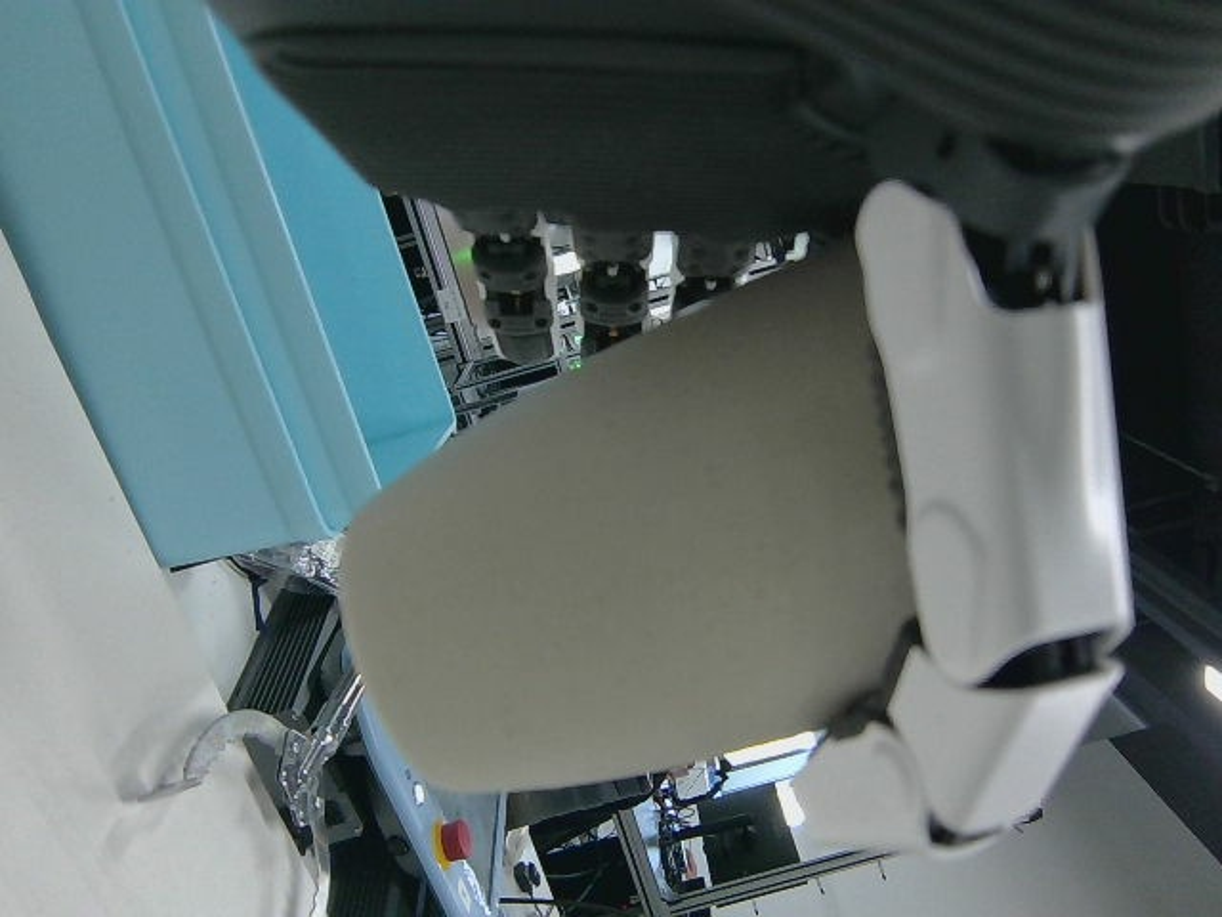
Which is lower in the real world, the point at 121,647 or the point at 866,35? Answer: The point at 121,647.
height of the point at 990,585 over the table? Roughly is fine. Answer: Approx. 288 millimetres.
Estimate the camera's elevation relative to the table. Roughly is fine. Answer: Approx. 266 millimetres.
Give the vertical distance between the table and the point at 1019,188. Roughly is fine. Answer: Approx. 296 millimetres.
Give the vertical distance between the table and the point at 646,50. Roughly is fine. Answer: Approx. 272 millimetres.
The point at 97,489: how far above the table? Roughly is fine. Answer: Approx. 0 millimetres.
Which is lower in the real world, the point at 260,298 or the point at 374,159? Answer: The point at 260,298.
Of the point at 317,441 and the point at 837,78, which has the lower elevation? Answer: The point at 317,441.
